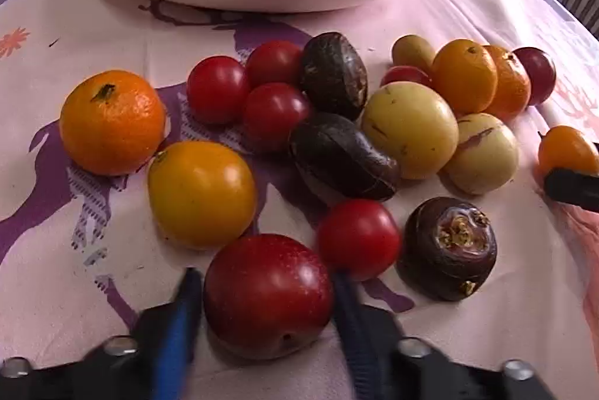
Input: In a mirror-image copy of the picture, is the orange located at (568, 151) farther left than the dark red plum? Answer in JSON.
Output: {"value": "yes"}
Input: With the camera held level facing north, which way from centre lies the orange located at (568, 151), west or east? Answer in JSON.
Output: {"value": "east"}
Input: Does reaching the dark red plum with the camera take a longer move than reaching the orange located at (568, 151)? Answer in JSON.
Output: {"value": "no"}
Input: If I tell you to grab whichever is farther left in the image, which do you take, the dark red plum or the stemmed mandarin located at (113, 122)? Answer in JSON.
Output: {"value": "the stemmed mandarin"}
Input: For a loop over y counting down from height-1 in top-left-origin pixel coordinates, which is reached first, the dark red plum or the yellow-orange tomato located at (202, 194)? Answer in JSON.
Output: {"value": "the dark red plum"}
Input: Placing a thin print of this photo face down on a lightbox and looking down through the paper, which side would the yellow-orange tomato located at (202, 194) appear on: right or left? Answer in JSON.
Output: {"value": "right"}
